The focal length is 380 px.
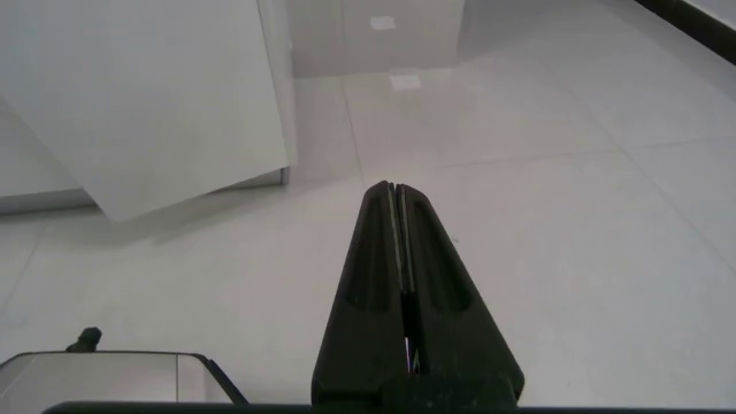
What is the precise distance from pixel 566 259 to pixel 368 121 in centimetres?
63.3

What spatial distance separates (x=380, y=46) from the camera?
1238 mm

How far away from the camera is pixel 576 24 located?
4.734ft

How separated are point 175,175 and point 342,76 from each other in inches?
25.77

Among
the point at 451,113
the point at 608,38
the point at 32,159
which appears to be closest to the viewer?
the point at 32,159

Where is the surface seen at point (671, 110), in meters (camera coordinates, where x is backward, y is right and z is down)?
(-1.126, 0.915, -0.295)

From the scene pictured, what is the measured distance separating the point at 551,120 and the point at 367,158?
0.561 meters

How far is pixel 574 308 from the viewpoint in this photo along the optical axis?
0.761 m

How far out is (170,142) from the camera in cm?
74.0

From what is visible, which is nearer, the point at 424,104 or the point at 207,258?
the point at 207,258

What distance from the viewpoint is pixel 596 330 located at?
726 millimetres

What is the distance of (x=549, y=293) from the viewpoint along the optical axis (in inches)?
30.78

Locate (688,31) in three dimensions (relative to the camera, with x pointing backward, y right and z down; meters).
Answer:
(-1.418, 1.217, -0.673)

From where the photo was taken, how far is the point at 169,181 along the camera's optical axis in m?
0.824

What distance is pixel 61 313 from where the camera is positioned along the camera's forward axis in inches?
29.46

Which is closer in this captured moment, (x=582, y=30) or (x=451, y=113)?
(x=451, y=113)

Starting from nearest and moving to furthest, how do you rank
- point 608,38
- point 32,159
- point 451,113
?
1. point 32,159
2. point 451,113
3. point 608,38

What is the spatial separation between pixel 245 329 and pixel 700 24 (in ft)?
6.019

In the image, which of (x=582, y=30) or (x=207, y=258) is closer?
(x=207, y=258)

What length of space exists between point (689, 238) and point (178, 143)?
114.2 centimetres

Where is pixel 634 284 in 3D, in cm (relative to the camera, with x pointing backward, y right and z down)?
(-79.1, 56.4, 16.0)

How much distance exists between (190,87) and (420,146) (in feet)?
1.952

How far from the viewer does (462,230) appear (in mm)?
880
